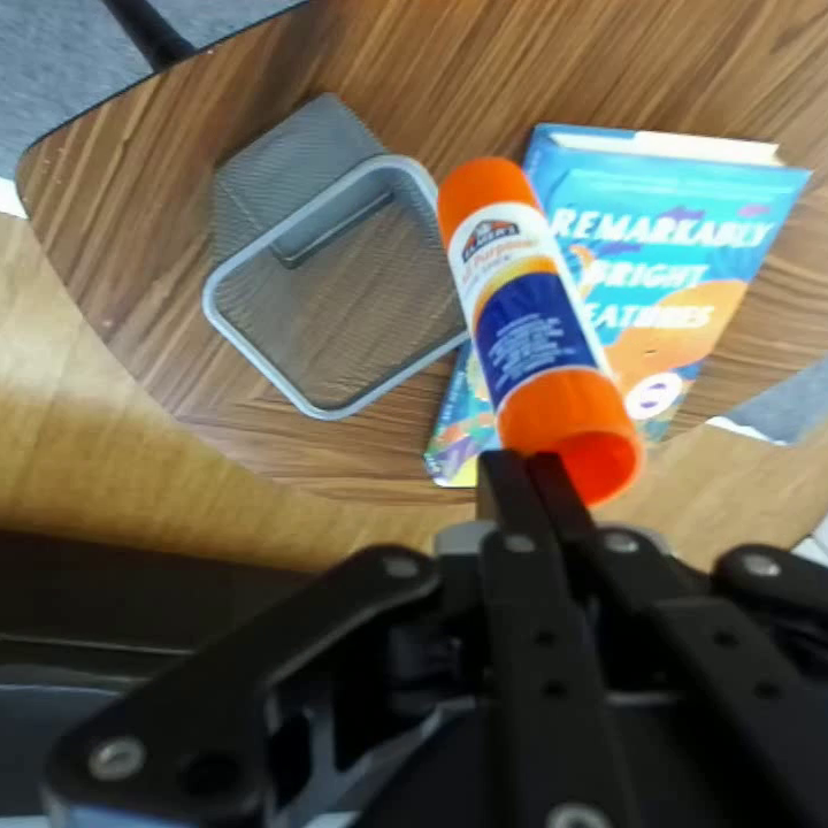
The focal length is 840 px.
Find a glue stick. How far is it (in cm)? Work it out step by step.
Location: (530, 312)
Edge pixels: (477, 358), (578, 314)
Size in pixels = √((578 − 477)² + (358 − 314)²) = 110 px
Physical size ≈ 2.4 cm
Distance = focal length × physical size / size in pixels = 840 × 2.4 / 110 = 18.3 cm
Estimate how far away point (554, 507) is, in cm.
14.3
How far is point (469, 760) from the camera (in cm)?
8.7
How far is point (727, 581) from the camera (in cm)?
11.9
